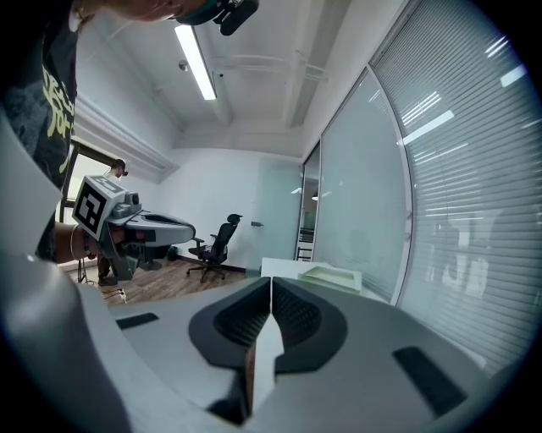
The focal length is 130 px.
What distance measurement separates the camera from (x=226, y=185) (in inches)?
87.33

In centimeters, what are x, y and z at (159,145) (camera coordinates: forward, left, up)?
(191.4, 228.1, 139.9)

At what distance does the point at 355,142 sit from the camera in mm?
779

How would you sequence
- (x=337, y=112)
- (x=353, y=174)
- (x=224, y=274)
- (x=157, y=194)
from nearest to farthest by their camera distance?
(x=353, y=174) < (x=337, y=112) < (x=224, y=274) < (x=157, y=194)

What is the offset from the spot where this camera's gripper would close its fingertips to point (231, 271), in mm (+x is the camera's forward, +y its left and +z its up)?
(2061, 726, -1002)

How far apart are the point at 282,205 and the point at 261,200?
0.38 meters

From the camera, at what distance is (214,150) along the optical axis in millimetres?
2275

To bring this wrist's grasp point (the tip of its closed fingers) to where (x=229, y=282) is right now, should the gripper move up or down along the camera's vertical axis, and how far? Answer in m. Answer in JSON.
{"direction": "down", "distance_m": 0.999}

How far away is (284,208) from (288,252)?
780 millimetres

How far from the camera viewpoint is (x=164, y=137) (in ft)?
6.46

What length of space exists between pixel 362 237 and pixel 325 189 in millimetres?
719

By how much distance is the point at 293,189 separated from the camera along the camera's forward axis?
2.23m

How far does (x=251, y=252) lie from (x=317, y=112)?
8.222 ft

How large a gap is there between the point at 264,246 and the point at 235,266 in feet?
2.12

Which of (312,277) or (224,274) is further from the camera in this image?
(224,274)

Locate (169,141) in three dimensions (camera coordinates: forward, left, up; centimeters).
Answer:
(212.7, 222.0, 157.2)

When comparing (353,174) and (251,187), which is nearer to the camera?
(353,174)

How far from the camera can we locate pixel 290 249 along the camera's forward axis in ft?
7.18

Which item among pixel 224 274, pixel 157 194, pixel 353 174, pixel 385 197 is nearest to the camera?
pixel 385 197

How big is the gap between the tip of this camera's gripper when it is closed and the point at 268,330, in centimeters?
32.4

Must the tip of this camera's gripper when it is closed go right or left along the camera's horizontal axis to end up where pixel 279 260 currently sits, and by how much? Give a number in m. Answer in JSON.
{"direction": "right", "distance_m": 0.064}

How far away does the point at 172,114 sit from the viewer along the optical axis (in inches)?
73.47

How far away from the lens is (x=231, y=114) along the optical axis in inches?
88.40

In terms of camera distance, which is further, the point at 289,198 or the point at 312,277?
the point at 289,198

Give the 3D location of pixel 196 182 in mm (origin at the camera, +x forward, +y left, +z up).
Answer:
(2213, 1453, 603)

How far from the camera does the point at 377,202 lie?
22.66 inches

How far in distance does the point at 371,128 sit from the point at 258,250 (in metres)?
2.15
